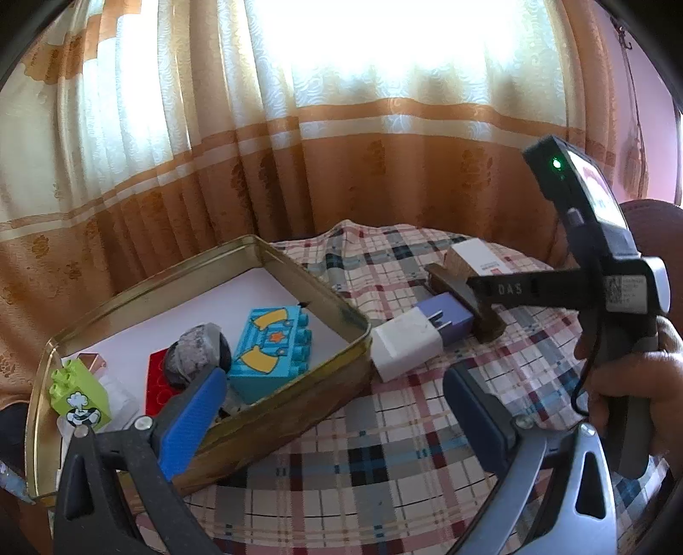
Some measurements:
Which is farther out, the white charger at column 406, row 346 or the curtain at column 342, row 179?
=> Farther: the curtain
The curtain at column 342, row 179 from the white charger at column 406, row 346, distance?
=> My estimate is 40.9 centimeters.
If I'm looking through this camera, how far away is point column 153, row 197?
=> 63.4 centimeters or so.
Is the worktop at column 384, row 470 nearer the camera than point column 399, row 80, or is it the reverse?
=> The worktop at column 384, row 470, by the look of it.
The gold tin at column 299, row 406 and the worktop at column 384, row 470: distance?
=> Approximately 6.2 centimeters.
